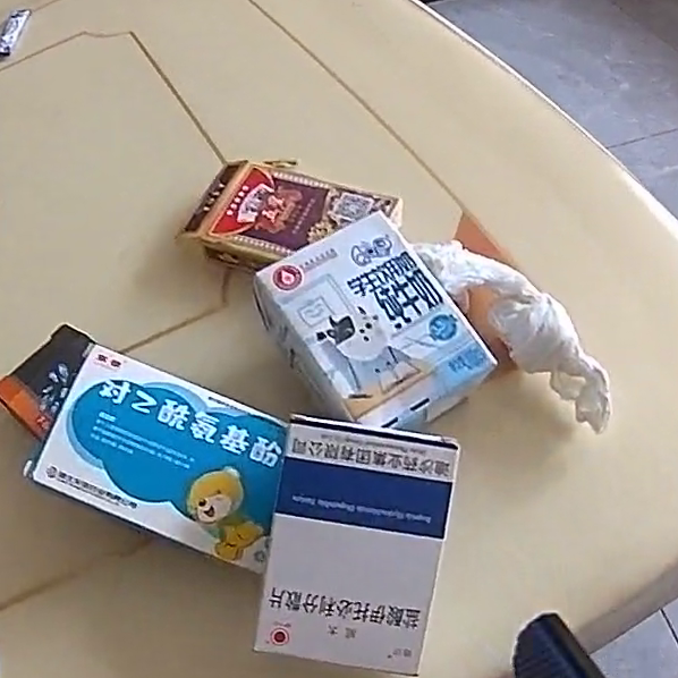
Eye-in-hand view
Operator: Which way should the crumpled white tissue slide to get farther from the centre of the photo, left or right?
Robot: Right
Operator: If this photo were flipped horizontally, which side would the crumpled white tissue be on, left or right?
Robot: Left
Operator: Ignoring the half of the frame that the blue cartoon box at (160, 467) is in, which half remains to look at, left or right?
Robot: Right
